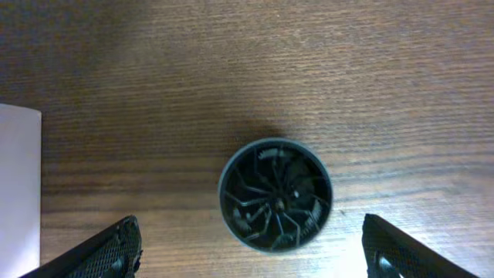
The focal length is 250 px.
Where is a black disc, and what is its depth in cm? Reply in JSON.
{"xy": [275, 184], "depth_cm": 11.3}
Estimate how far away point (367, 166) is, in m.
0.134
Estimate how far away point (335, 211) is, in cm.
13.4
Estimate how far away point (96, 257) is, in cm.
7.1
